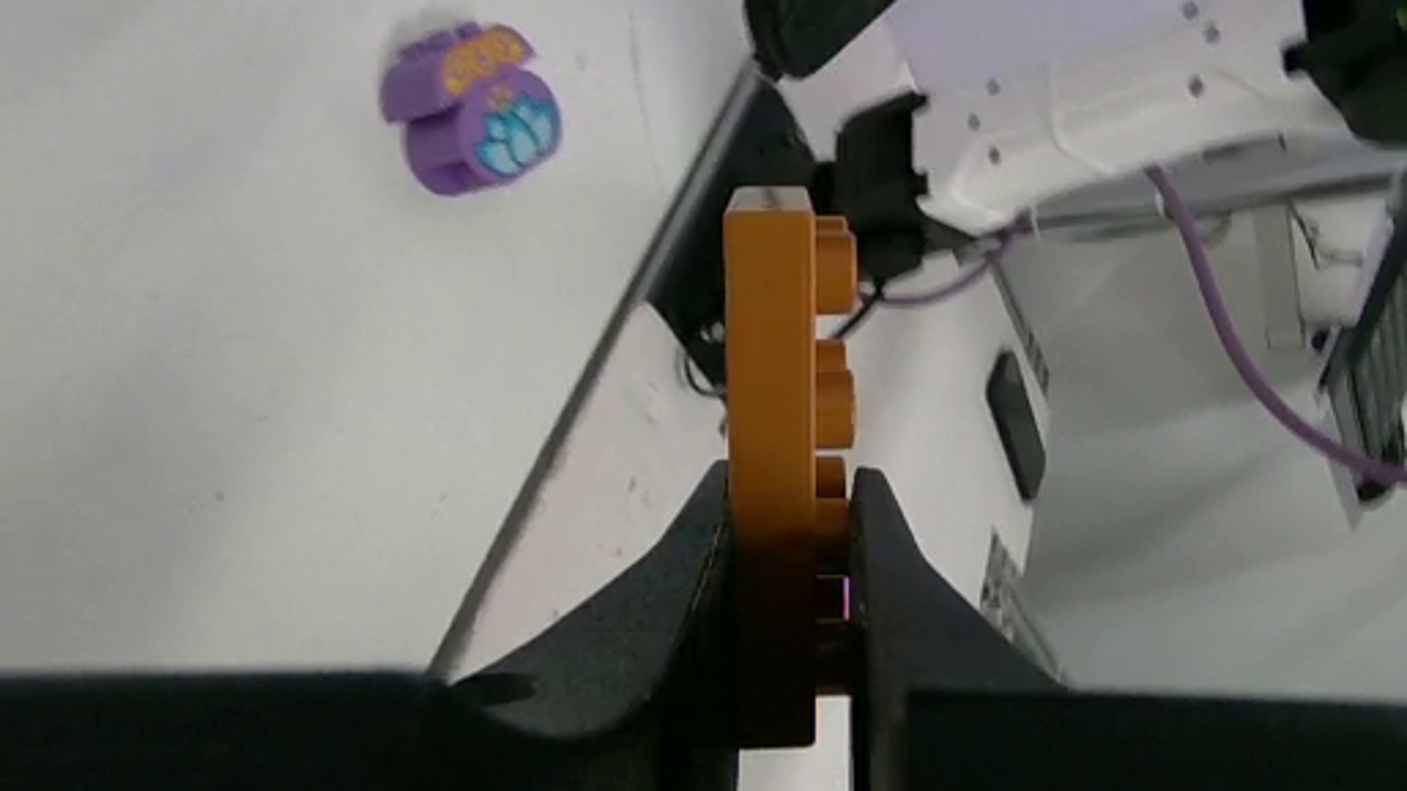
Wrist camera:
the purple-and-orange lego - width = 5.9 cm.
